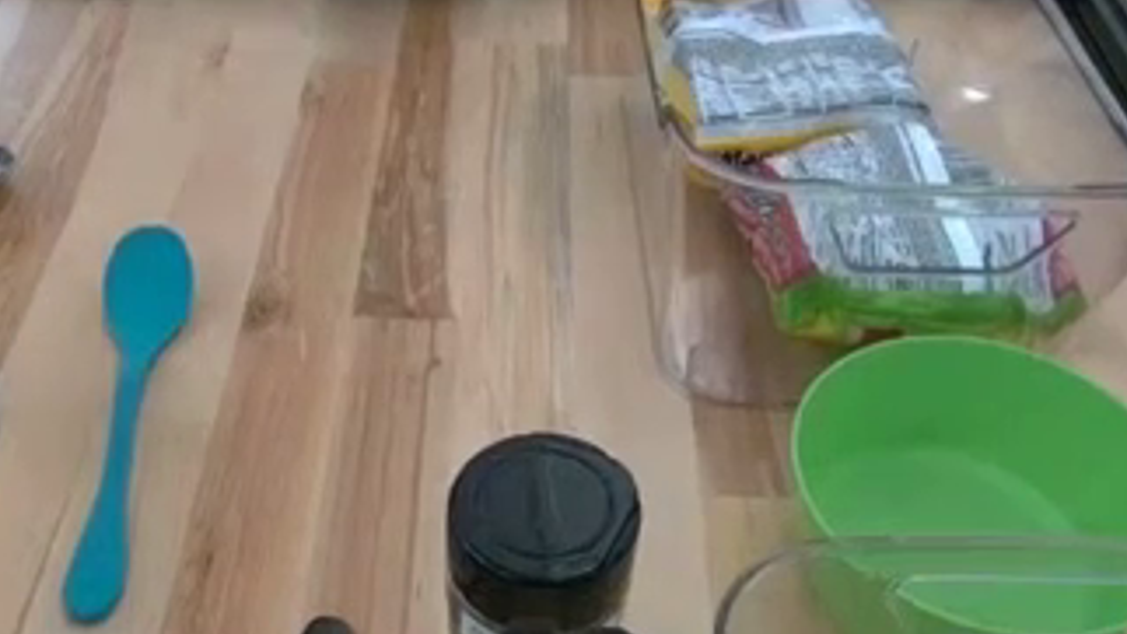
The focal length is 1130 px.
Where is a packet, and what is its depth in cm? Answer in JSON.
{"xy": [782, 64], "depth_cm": 50.7}
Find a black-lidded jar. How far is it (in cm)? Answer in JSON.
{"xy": [547, 513], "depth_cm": 25.6}
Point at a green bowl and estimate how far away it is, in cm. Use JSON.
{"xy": [960, 439], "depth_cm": 39.6}
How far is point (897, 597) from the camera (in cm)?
32.1
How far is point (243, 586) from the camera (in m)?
0.371
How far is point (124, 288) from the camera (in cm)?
45.2
